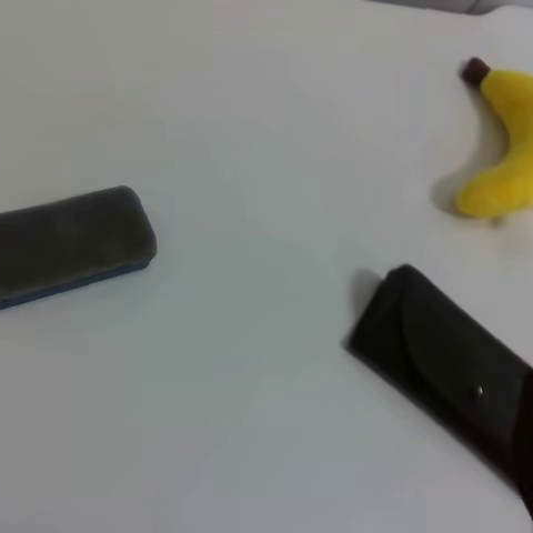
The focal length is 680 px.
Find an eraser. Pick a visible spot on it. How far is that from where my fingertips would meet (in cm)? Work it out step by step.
Where the fingertips would meet: pixel (237, 425), depth ≈ 12.0 cm
Eraser: pixel (59, 248), depth ≈ 41.3 cm
Forward = object depth - fingertip depth = 41.3 - 12.0 = 29.3 cm
Right of the fingertips ≈ -9.9 cm
Down from the fingertips ≈ -4.0 cm
Straight-line distance = √(forward² + right² + down²) = √(29.3² + (-9.9)² + (-4.0)²) = 31.2 cm
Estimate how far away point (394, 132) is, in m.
0.578
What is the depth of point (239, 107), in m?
0.535
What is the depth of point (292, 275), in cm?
48.4
